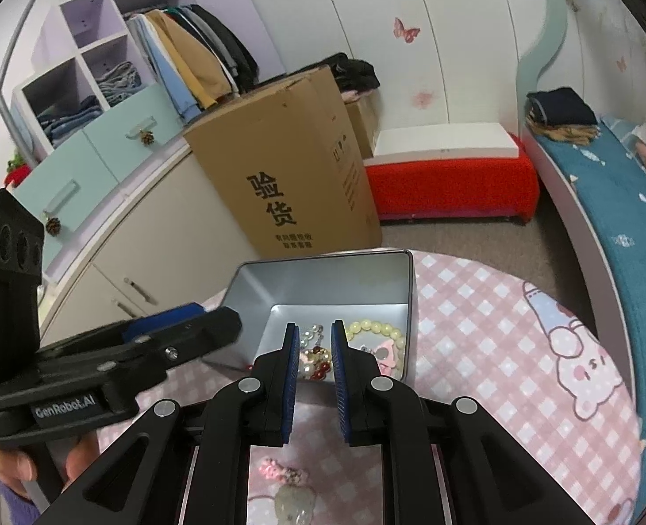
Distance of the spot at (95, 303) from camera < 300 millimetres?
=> no
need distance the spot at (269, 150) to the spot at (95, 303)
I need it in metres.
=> ~0.651 metres
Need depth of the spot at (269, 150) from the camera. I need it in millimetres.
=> ~728 millimetres
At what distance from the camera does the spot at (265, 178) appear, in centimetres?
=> ~81.6 centimetres
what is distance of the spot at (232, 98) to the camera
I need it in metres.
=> ~0.982 metres
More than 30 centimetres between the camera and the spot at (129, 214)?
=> yes
